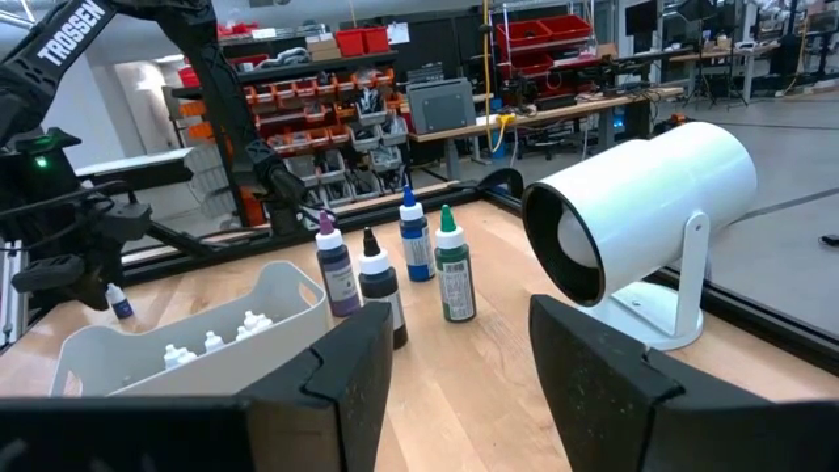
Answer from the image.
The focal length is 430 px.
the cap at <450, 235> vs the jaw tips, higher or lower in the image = Higher.
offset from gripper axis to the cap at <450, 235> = Right: 1.5 centimeters, down: 8.6 centimeters.
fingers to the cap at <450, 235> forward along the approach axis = 28.6 centimeters.
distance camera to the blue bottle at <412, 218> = 50.5 centimeters.
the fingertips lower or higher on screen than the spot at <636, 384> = Higher.
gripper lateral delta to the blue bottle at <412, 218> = Left: 2.4 centimeters.
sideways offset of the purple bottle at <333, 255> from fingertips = Left: 10.7 centimeters.
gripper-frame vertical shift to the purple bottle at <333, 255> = Down: 12.3 centimeters.
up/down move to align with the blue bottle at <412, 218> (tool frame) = Down: 10.1 centimeters.
